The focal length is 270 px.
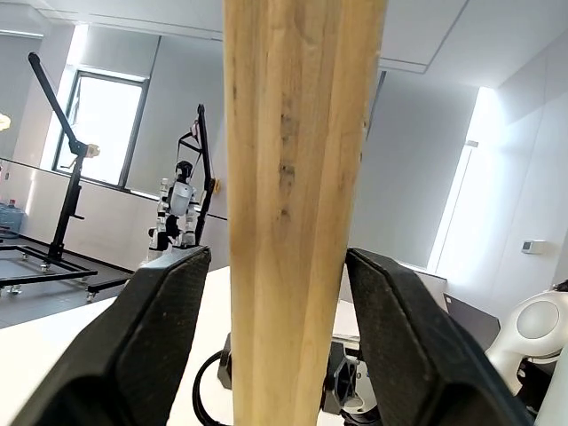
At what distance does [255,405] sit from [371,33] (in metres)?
0.135

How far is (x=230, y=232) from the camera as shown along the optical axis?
93 mm

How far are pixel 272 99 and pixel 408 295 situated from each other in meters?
0.063

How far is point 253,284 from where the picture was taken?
0.094 meters

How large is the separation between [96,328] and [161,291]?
0.015m

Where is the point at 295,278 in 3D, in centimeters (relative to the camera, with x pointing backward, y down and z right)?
(-9.1, 1.6, 0.4)

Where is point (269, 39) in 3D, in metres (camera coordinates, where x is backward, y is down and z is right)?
(-0.072, -0.051, -0.004)

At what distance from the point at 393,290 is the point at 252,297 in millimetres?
49

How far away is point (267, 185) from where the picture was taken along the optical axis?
0.082 m

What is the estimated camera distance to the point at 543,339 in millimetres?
234

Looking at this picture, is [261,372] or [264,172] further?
[261,372]

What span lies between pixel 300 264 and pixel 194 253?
34mm

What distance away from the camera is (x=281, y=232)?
8.6cm

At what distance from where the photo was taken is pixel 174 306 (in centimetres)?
7.1

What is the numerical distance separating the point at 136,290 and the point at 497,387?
0.249 ft

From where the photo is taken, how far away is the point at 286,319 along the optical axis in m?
0.097

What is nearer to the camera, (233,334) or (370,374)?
(370,374)

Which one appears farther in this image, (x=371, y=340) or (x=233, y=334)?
(x=233, y=334)

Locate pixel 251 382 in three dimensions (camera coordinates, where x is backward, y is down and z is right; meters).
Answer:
(-0.108, 0.060, -0.013)

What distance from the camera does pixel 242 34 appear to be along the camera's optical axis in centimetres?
7.3

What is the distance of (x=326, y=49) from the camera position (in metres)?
0.072
